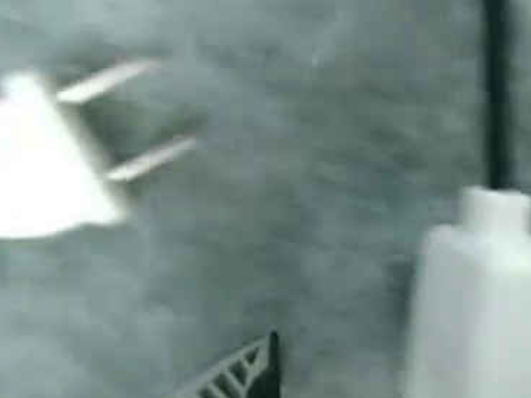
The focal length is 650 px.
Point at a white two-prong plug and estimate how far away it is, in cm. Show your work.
Pixel: (21, 170)
Edges: (15, 75), (49, 234)
Span in the image = sqrt((49 - 15)^2 + (234 - 75)^2) = 163 px
Actual span: about 2.5 cm
Depth = focal length * actual span / span in the image = 650 * 2.5 / 163 = 10.0 cm
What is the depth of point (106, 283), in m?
0.111
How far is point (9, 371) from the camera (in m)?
0.110
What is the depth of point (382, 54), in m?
0.116
